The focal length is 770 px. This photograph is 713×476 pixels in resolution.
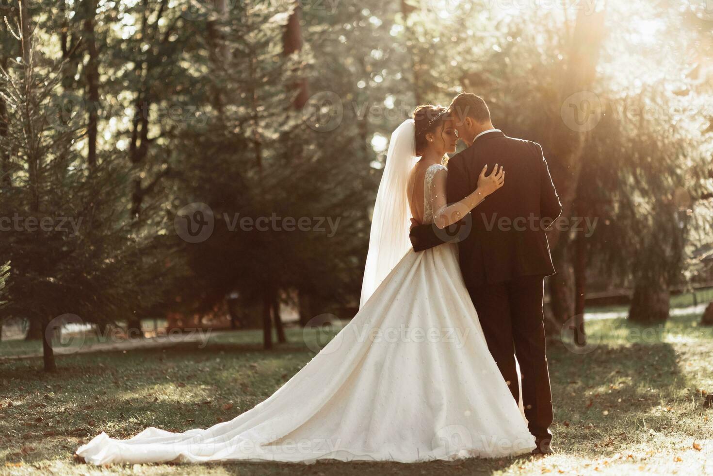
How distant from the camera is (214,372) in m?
11.5

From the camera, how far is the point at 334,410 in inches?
229

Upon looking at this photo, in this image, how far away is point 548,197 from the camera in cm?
581

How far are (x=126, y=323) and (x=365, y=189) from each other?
857cm

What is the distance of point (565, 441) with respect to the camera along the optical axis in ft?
21.7

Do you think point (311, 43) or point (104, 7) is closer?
point (104, 7)

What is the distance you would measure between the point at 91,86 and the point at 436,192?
45.5ft

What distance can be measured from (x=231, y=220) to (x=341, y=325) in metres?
12.3

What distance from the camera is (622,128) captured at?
45.8ft

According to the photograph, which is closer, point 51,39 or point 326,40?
point 51,39

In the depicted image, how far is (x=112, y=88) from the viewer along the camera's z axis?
59.7 ft

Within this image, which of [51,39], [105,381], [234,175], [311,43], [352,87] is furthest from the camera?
[352,87]

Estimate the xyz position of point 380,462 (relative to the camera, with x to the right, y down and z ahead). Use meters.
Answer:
(0.17, 1.55, 5.36)

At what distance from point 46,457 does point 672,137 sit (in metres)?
11.9

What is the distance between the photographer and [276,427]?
5.74 m

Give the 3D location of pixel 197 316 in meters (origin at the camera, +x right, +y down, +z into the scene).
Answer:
(-3.70, 1.84, 18.05)

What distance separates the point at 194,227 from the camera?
16.1m

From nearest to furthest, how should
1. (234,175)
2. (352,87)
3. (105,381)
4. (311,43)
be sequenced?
1. (105,381)
2. (234,175)
3. (311,43)
4. (352,87)

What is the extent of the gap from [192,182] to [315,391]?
1088 centimetres

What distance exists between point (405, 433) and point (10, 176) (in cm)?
721

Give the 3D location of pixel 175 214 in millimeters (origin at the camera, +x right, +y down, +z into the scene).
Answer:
(-3616, -461, 15500)

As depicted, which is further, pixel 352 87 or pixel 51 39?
pixel 352 87

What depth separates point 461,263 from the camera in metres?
5.94
